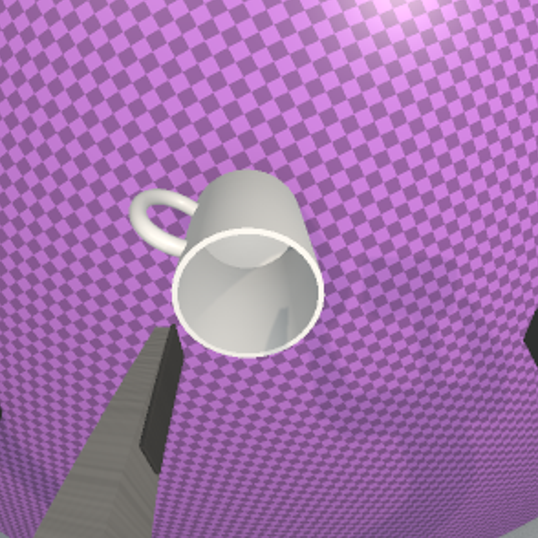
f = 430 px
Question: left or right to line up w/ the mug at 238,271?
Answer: left

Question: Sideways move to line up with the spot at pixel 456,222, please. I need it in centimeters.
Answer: right: 11.1 cm

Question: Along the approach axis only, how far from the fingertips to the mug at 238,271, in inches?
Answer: 6.4 in

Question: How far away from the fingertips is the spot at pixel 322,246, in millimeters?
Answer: 200 mm

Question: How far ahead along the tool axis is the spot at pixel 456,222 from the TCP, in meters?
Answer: 0.191 m

